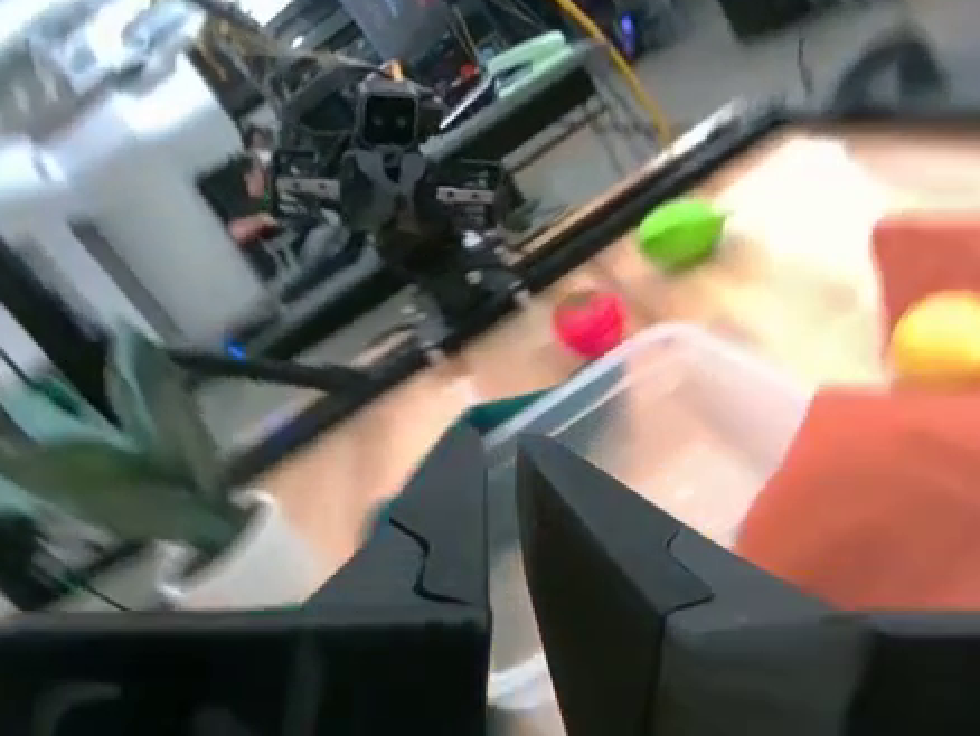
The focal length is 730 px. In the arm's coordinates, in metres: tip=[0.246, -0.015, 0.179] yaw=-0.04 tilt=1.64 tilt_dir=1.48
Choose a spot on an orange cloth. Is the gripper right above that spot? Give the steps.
Orange cloth: at (949, 502)
Going straight down, the gripper lands: below the image
Error right in the image ~ 0.085 m
Error up in the image ~ 0.085 m
Image right, in the arm's axes = (cos(yaw), sin(yaw)) = (cos(-0.04), sin(-0.04)) = (0.999, -0.040)
Image up, in the arm's axes = (-sin(yaw), cos(yaw)) = (0.040, 0.999)
Move = error right * image right + error up * image up = 0.085 * (0.999, -0.040) + 0.085 * (0.040, 0.999) = (0.088, 0.082) m
Target = tip + move = (0.246, -0.015) + (0.088, 0.082) = (0.334, 0.067) m
Length of the move = sqrt(0.088**2 + 0.082**2) = 0.120 m
Lined up (within 0.02 m)? 0.120 >= 0.02, so no
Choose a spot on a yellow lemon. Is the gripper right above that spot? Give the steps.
Yellow lemon: at (954, 345)
Going straight down, the gripper lands: below the image
Error right in the image ~ 0.149 m
Error up in the image ~ 0.180 m
Image right, in the arm's axes = (cos(yaw), sin(yaw)) = (cos(-0.04), sin(-0.04)) = (0.999, -0.040)
Image up, in the arm's axes = (-sin(yaw), cos(yaw)) = (0.040, 0.999)
Move = error right * image right + error up * image up = 0.149 * (0.999, -0.040) + 0.180 * (0.040, 0.999) = (0.156, 0.174) m
Target = tip + move = (0.246, -0.015) + (0.156, 0.174) = (0.402, 0.159) m
Length of the move = sqrt(0.156**2 + 0.174**2) = 0.234 m
Lined up (within 0.02 m)? 0.234 >= 0.02, so no
